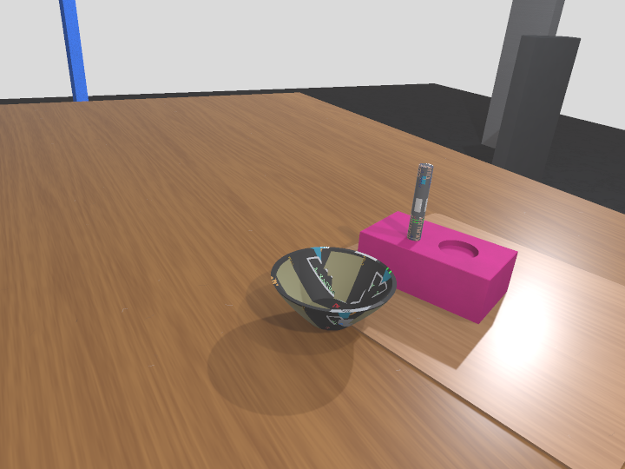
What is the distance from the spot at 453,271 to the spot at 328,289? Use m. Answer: About 0.097 m.
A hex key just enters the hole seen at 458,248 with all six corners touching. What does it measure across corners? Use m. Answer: About 0.032 m.
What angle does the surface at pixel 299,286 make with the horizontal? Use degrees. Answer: About 50°.
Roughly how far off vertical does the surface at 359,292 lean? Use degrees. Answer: About 41°.
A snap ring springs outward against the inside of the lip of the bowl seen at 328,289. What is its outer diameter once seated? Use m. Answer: About 0.085 m.
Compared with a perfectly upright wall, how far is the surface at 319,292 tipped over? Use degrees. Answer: About 42°.
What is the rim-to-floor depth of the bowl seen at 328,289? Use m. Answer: About 0.031 m.
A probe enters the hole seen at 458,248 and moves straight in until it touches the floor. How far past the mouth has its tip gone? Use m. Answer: About 0.005 m.
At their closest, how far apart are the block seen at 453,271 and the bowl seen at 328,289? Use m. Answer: About 0.026 m.
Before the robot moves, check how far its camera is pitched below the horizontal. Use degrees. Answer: About 26°.
